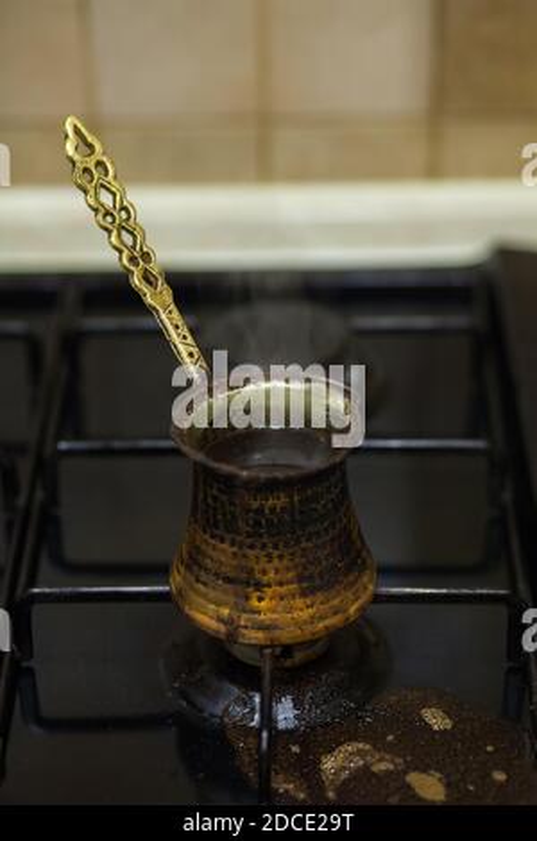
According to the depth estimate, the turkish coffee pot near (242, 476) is 68.4 cm from the camera.
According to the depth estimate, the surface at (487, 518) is 83.3 cm from the camera.
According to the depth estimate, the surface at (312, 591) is 70.1 cm from the camera.
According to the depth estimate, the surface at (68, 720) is 73.4 cm from the camera.
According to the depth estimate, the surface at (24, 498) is 81.7 cm from the camera.
